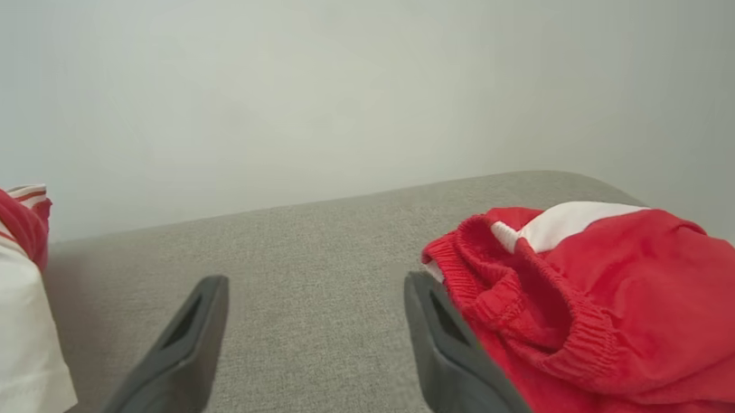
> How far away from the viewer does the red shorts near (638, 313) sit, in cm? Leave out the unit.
20.4
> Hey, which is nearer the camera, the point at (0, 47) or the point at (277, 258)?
point at (277, 258)
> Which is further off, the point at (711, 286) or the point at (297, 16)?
point at (297, 16)
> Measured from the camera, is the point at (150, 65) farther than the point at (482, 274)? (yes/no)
Yes.
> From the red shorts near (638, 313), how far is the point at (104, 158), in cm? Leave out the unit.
54.2
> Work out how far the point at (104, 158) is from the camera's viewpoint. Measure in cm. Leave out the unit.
51.3
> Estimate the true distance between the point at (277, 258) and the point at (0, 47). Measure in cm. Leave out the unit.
40.6
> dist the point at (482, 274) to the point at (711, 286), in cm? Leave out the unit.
10.5
